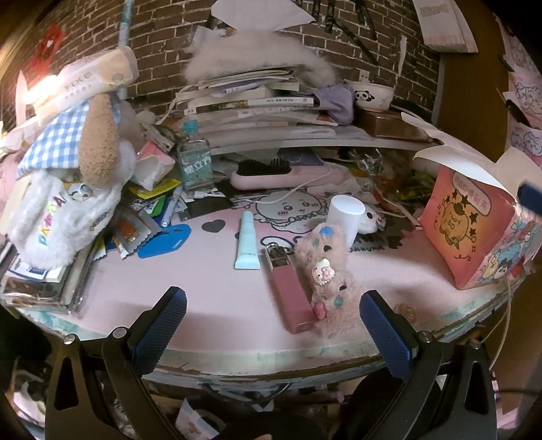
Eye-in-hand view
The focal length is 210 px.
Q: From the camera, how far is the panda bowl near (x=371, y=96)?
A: It's about 12.8 inches away.
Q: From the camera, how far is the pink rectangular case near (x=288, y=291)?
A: It's about 6.5 inches away.
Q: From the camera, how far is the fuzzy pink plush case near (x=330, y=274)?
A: It's about 6.3 inches away.
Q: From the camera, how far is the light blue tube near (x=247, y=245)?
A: It's about 8.5 inches away.
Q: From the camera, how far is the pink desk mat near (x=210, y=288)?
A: It's about 7.2 inches away.
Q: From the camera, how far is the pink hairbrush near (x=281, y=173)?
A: It's about 12.4 inches away.
